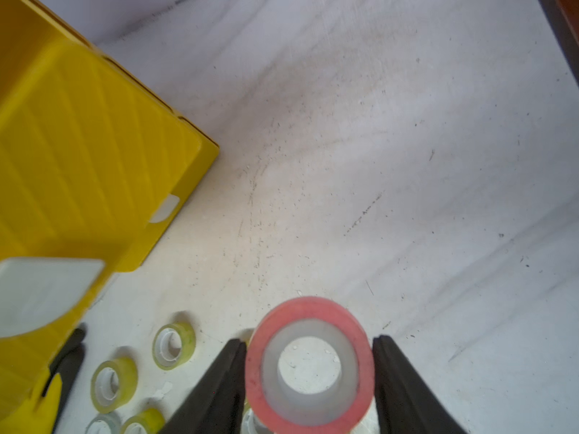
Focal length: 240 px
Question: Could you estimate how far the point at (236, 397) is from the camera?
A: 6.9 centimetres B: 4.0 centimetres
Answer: A

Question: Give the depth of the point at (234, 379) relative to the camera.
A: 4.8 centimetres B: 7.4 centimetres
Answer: B

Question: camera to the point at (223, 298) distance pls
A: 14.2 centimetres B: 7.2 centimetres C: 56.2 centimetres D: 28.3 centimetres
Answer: D

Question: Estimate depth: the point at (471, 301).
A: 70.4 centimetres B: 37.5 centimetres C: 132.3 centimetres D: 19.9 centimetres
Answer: D

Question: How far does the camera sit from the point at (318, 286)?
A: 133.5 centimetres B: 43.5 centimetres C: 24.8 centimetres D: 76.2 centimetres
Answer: C

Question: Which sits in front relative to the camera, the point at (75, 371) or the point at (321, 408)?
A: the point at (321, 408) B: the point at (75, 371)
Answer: A

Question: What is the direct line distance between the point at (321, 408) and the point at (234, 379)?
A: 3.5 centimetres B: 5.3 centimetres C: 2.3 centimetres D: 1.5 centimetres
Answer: A

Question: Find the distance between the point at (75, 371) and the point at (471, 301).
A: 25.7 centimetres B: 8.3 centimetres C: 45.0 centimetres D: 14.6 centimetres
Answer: C

